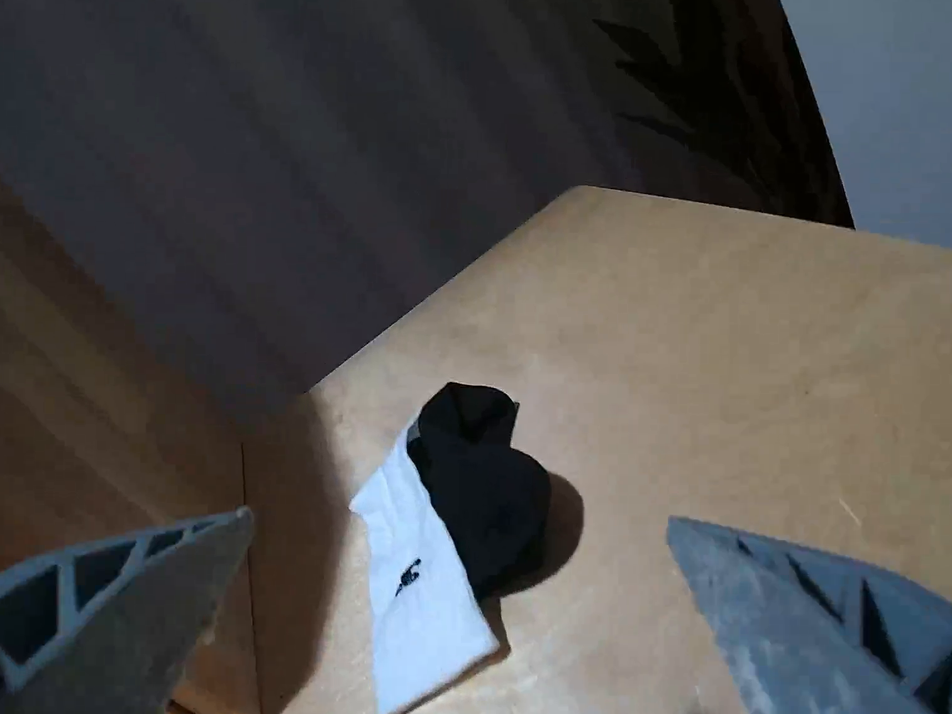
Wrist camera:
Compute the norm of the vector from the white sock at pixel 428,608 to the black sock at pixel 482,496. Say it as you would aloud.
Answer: Six centimetres
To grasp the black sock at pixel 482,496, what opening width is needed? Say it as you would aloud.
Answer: Six centimetres
